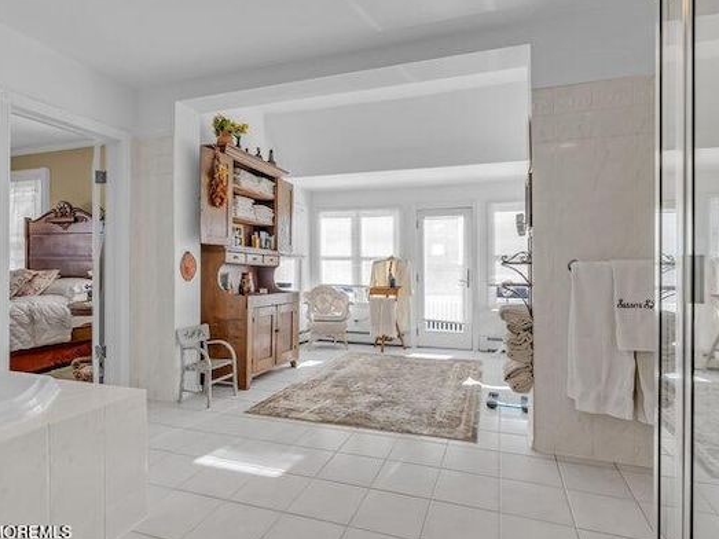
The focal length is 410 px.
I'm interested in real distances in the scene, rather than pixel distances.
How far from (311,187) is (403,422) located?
12.9ft

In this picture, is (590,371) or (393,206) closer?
(590,371)

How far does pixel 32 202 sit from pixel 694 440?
6489mm

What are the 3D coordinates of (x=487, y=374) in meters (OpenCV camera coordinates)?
(1.31, 1.07, 4.12)

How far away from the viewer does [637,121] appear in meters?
2.14

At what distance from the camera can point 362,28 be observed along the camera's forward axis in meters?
2.40

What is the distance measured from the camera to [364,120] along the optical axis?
15.4ft

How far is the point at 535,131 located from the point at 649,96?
0.58 meters

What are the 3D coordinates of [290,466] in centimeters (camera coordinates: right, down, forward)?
(-36, 105, 219)

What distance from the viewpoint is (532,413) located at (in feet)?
7.85

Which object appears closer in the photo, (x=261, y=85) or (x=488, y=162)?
(x=261, y=85)

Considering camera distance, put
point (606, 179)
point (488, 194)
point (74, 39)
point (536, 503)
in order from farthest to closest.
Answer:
point (488, 194)
point (74, 39)
point (606, 179)
point (536, 503)

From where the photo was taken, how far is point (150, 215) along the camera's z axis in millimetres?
3295

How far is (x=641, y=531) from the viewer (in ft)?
5.37

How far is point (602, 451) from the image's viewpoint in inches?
87.5

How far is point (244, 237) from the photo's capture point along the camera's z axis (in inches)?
162

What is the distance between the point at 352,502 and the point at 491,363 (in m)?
3.16

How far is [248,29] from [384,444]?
2.64 meters

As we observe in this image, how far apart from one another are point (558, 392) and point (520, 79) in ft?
9.97

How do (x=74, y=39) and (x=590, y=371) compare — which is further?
(x=74, y=39)

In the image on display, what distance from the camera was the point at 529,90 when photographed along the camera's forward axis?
2359mm

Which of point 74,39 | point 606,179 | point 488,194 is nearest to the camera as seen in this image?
point 606,179

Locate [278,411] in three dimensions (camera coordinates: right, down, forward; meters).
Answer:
(-0.59, 1.04, 3.00)
